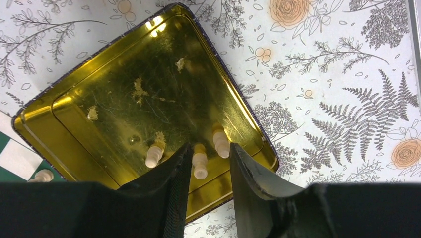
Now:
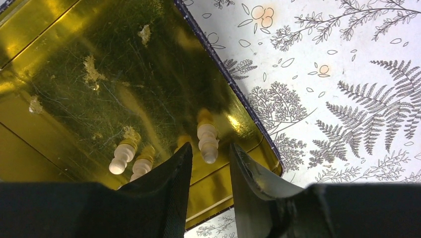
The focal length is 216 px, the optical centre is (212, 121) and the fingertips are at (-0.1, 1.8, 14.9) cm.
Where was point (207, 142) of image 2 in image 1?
[221, 145]
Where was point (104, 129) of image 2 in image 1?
[141, 134]
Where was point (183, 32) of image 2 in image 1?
[208, 63]
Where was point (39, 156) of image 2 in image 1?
[87, 154]
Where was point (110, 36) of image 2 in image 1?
[156, 65]
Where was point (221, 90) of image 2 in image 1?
[232, 106]
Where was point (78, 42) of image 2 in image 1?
[132, 68]
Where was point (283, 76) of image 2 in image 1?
[278, 97]
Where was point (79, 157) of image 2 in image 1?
[118, 156]
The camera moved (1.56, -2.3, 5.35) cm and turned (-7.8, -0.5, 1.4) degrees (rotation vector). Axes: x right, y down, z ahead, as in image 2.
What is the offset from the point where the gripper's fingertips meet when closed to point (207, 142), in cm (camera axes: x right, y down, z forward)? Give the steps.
Same point in image 1: (221, 145)
Lens distortion: small
With the camera's turn undone = (221, 145) rotated by (7.8, 0.5, -1.4) degrees = (223, 115)
Parallax in y = 115 - 142 = -27 px
Pixels from centre = 115 - 121 = -6 px
Depth = (focal length × move down - pixels from centre × move ahead) / parallax = (216 × (-2.3) - (-6) × 5.35) / (-27) = (-496.8 - (-32.1)) / (-27) = -464.7 / (-27) = 17.2 cm
Right of the camera = (x - centre x) × depth / focal length = (207 - 212) × 17.2 / 216 = -0.4 cm
Down from the camera = (y - centre y) × depth / focal length = (142 - 121) × 17.2 / 216 = 1.7 cm
Offset = (right, down, depth) - fingertips = (-0.4, 1.7, 17.2) - (-0.1, 1.8, 14.9) = (-0.3, -0.1, 2.3) cm
Between the fingers? no
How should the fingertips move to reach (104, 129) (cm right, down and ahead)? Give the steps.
Same point in image 1: (141, 134)
Lens distortion: small
With the camera's turn undone = (141, 134) rotated by (7.8, 0.5, -1.4) degrees = (143, 106)
Parallax in x = 143 - 104 = 39 px
Pixels from centre = 143 - 212 = -69 px
Depth = (focal length × move right - pixels from centre × move ahead) / parallax = (216 × 1.56 - (-69) × 5.35) / 39 = (336.96 - (-369.15)) / 39 = 706.11 / 39 = 18.1 cm
Right of the camera ≈ -9.2 cm
Down from the camera ≈ 0.7 cm
Offset = (right, down, depth) - fingertips = (-9.2, 0.7, 18.1) - (-0.1, 1.8, 14.9) = (-9.1, -1.1, 3.2) cm
Between the fingers? no
